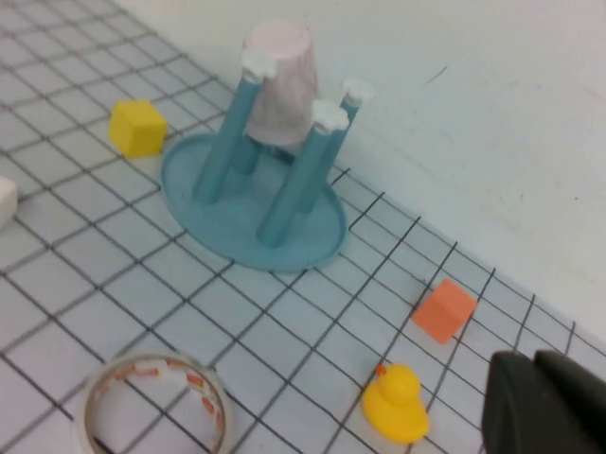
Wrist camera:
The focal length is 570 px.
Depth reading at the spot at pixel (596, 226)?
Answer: Approx. 55 centimetres.
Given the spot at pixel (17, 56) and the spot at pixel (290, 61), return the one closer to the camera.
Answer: The spot at pixel (290, 61).
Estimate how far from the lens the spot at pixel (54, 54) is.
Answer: Approx. 58 centimetres.
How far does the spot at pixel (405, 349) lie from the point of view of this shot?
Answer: Approx. 48 centimetres.
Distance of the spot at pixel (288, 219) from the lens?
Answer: Approx. 48 centimetres.
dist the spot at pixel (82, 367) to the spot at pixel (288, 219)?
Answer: Approx. 20 centimetres.
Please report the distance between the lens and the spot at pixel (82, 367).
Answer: Approx. 36 centimetres.
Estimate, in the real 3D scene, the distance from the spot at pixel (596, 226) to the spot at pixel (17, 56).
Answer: Approx. 58 centimetres.
